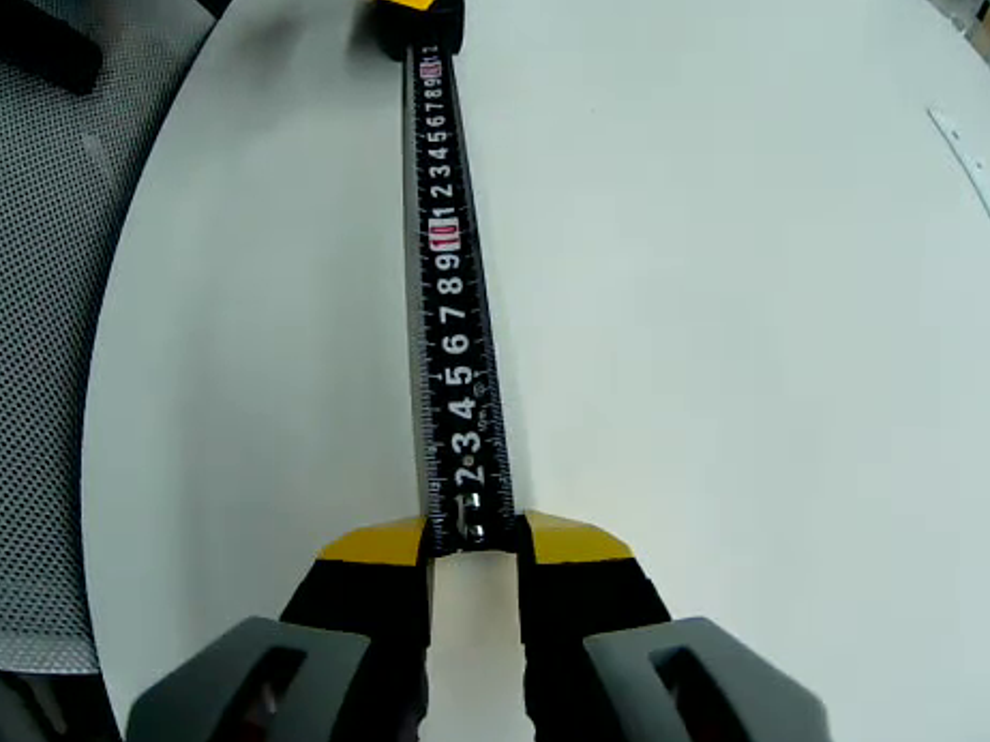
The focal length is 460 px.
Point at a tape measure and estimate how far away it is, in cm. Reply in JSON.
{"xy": [461, 440], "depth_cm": 12.2}
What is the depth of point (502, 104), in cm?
20.0
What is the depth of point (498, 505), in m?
0.116
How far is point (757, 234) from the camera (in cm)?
16.4
